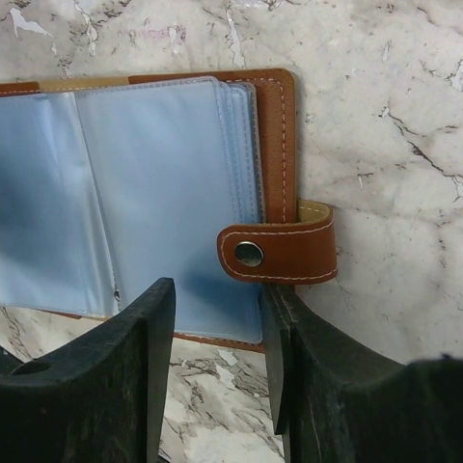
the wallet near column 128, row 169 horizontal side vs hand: left
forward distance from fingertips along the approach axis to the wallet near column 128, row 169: 3.4 centimeters
